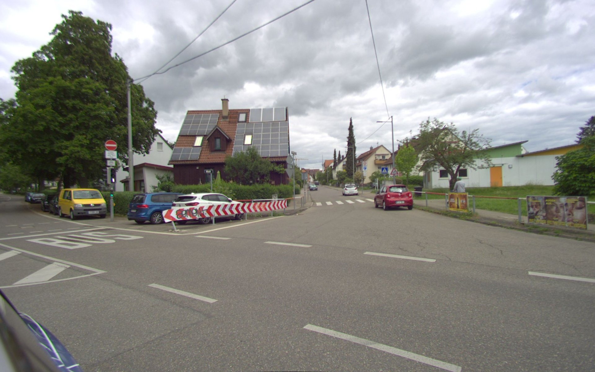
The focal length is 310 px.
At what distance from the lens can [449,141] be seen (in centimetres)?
2817

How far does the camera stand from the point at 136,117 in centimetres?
3217

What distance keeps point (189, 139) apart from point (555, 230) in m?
26.5

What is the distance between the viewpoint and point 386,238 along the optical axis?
29.0ft

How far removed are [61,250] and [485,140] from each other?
30916 millimetres

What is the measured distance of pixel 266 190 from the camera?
2381 centimetres

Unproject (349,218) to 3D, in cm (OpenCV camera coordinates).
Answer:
(270, 156, 1473)

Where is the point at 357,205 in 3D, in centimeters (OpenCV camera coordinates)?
(502, 159, 2407)

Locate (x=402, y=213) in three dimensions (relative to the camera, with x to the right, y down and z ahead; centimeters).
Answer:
(584, 147, 1648)

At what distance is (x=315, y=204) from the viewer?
30.1m

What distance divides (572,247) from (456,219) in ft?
20.1

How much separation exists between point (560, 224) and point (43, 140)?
3387cm

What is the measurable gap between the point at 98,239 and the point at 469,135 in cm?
2908

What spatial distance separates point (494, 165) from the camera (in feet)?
93.5

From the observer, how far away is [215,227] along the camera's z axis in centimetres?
1342

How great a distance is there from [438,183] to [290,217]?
2493 centimetres

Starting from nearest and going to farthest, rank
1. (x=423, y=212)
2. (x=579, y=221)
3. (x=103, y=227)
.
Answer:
1. (x=579, y=221)
2. (x=103, y=227)
3. (x=423, y=212)

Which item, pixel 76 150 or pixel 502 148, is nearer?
pixel 76 150

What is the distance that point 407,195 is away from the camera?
18.1m

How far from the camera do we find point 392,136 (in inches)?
1252

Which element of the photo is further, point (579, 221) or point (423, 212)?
point (423, 212)

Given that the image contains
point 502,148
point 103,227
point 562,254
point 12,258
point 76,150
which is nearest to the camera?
point 562,254

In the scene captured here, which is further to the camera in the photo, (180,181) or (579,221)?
(180,181)
